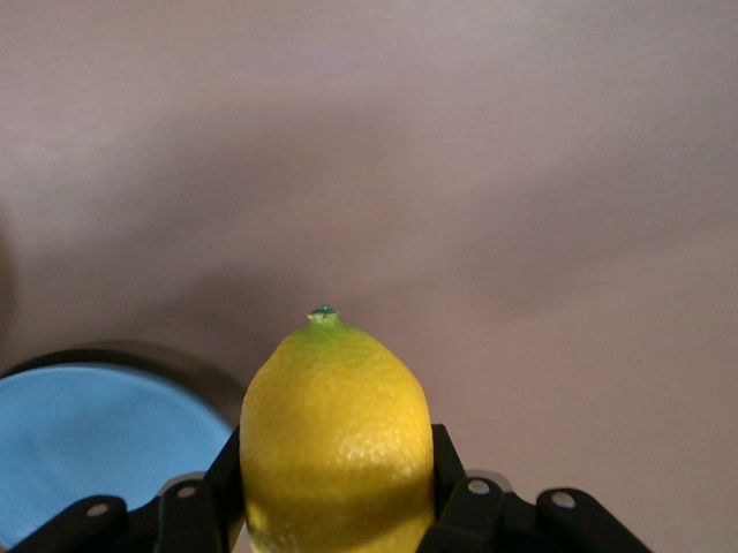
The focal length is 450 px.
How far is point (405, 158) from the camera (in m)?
0.251
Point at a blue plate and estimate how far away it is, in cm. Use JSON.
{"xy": [88, 429], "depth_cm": 31.1}
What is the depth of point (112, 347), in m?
0.294
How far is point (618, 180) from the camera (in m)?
0.260
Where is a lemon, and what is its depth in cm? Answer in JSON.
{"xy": [337, 440], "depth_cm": 10.8}
